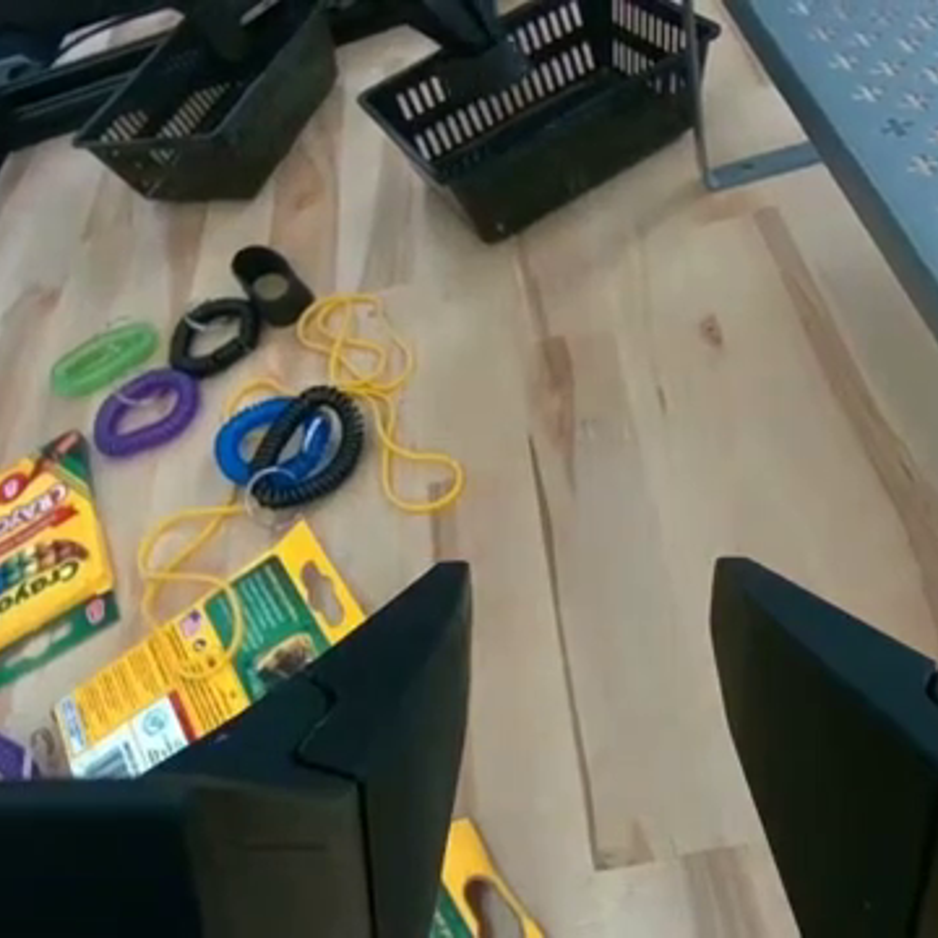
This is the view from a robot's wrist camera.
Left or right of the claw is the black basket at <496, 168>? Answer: left
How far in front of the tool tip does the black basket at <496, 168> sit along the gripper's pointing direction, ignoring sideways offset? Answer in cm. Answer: 31.6
